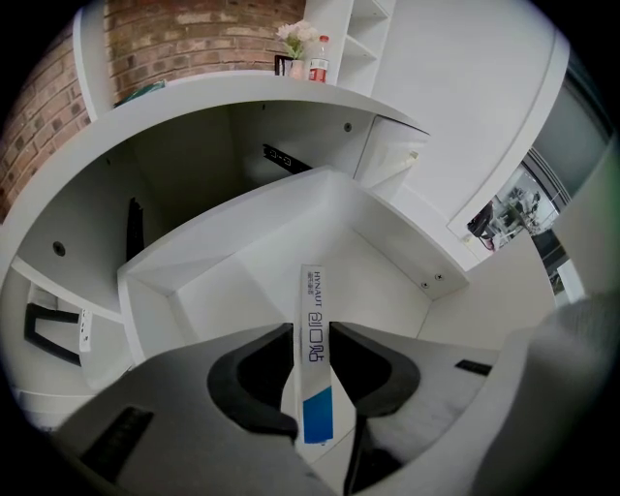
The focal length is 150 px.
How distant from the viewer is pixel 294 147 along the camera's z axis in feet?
0.992

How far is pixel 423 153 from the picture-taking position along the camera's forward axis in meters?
0.695

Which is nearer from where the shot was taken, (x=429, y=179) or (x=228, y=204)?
(x=228, y=204)

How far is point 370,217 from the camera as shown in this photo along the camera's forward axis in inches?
9.11

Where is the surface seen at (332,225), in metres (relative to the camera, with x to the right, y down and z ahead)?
(0.042, -0.042, 0.268)

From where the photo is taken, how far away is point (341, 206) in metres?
0.264

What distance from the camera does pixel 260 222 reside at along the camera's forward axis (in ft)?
0.674

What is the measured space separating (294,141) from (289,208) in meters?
0.189

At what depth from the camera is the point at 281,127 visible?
28.9cm

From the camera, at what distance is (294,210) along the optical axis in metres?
0.246

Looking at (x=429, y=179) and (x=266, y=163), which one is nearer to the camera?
(x=266, y=163)

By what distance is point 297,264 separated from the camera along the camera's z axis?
0.218 meters

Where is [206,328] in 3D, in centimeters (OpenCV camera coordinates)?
(-13.3, 10.4, 15.1)

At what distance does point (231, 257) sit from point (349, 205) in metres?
0.214

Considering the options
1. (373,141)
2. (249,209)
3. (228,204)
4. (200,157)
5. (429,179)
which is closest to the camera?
(228,204)

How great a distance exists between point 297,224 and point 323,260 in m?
0.080

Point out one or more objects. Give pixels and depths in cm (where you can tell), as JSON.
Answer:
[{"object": "open drawer", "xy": [387, 275], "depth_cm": 22.8}, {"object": "slim bandage box", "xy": [317, 408]}]

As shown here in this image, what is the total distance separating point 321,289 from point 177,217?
0.683 m
